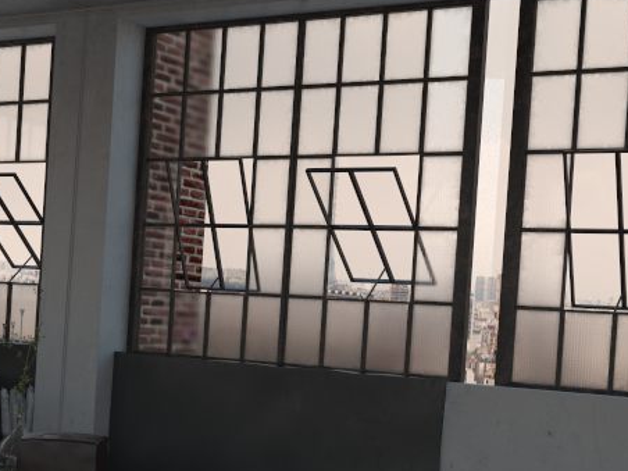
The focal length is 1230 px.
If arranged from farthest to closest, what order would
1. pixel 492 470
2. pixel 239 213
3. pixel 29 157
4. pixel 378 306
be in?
1. pixel 29 157
2. pixel 239 213
3. pixel 378 306
4. pixel 492 470

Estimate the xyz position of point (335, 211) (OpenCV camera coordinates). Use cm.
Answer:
(13, -14, 776)

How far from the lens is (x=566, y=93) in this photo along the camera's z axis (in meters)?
7.14

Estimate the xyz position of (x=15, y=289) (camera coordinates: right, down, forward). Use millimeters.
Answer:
(-2239, 409, 9255)

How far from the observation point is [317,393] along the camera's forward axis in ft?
25.0

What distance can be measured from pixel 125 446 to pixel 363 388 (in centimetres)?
191

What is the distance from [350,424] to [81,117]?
2.92 metres

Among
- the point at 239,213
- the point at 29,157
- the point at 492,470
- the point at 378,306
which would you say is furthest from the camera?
the point at 29,157

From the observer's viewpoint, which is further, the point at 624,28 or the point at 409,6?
the point at 409,6

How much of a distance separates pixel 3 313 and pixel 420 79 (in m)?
3.76

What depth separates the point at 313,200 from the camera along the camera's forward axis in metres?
7.96

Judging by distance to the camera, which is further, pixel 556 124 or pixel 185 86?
pixel 185 86

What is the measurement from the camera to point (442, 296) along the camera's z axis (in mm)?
7412

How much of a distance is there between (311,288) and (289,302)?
19 cm

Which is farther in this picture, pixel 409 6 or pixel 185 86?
pixel 185 86

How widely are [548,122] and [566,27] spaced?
1.80 ft

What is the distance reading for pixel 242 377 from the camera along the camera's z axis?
7.92 metres

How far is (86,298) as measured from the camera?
27.7ft

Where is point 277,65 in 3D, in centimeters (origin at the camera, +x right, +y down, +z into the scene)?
(-24, -110, 820)

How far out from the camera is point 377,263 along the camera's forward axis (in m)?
7.91

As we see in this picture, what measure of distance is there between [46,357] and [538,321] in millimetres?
3533

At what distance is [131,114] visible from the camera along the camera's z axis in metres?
8.65

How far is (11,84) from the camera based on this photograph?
9460 millimetres
